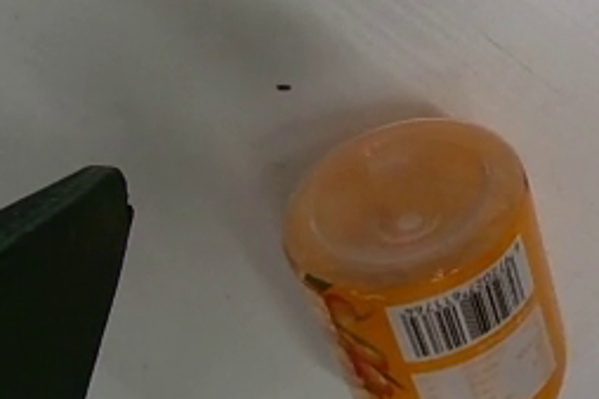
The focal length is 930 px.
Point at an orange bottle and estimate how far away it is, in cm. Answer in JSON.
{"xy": [416, 246], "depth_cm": 21.4}
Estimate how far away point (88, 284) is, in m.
0.135
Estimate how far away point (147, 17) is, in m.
0.259
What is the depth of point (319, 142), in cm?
27.4
